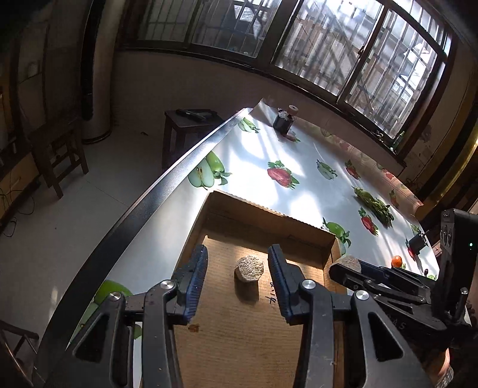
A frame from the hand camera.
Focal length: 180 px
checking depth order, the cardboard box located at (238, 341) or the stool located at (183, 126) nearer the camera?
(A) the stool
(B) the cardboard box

B

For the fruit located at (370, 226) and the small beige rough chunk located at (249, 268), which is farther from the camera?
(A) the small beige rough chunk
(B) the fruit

B

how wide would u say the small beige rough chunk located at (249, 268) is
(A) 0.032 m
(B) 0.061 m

A

